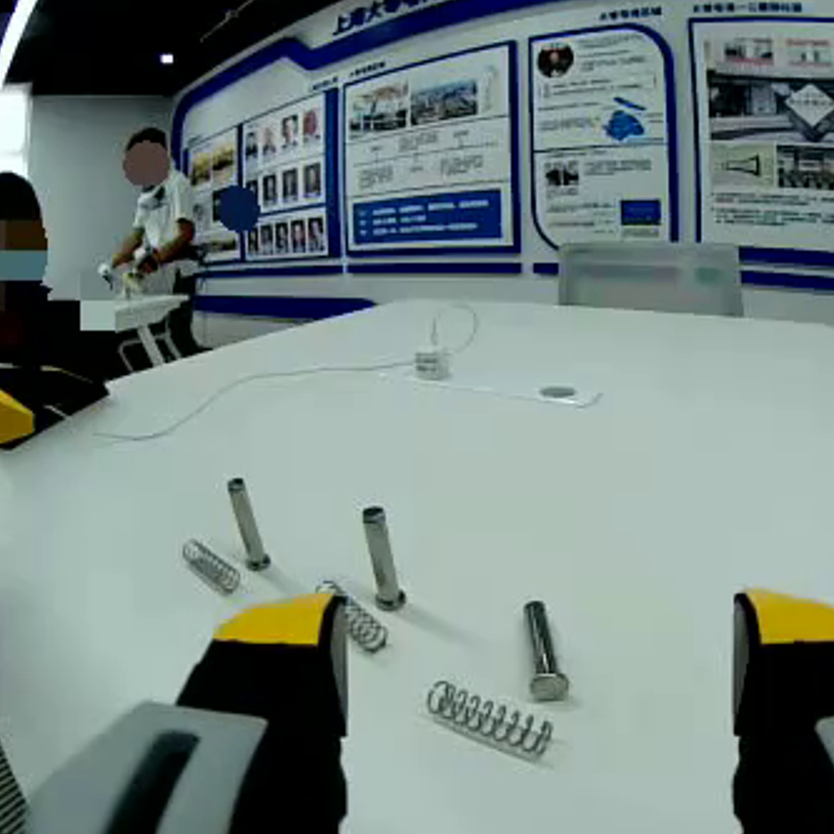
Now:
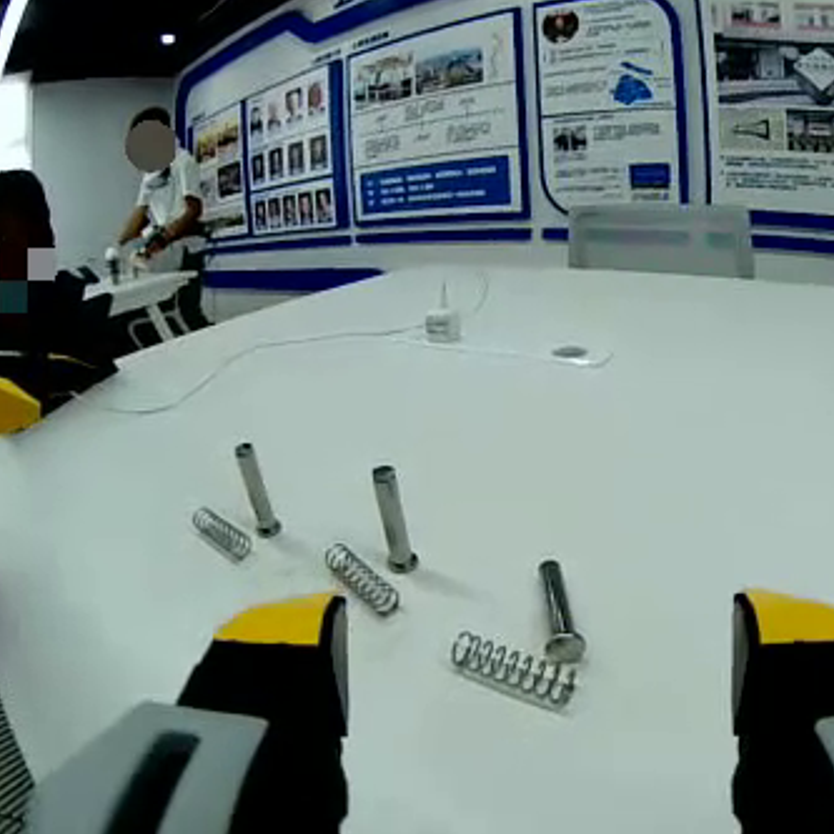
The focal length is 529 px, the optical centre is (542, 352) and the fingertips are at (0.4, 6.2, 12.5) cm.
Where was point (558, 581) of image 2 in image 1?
[543, 621]
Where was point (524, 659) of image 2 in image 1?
[498, 709]
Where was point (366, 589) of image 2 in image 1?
[355, 626]
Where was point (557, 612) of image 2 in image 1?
[541, 651]
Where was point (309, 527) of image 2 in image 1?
[297, 565]
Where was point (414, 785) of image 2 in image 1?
[401, 819]
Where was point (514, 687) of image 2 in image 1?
[489, 736]
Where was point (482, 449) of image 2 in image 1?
[469, 488]
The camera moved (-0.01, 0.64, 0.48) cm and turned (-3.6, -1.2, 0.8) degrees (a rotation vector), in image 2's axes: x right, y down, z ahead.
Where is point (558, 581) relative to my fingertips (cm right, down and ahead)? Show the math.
Match in image 1: (543, 621)
Lens distortion: too large to triangulate
Depth by eye ≈ 22.8 cm
Right of the camera ≈ 0.7 cm
Down from the camera ≈ 10.5 cm
Offset = (right, down, depth) - fingertips = (0.7, 10.5, 22.8) - (0.4, 6.2, 12.5) = (0.3, 4.3, 10.3) cm
Between the fingers? no
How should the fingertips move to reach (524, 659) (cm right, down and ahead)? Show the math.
Match in image 1: (498, 709)
Lens distortion: too large to triangulate
Depth by eye ≈ 19.5 cm
Right of the camera ≈ -0.8 cm
Down from the camera ≈ 12.9 cm
Offset = (right, down, depth) - fingertips = (-0.8, 12.9, 19.5) - (0.4, 6.2, 12.5) = (-1.2, 6.7, 7.0) cm
Between the fingers? no
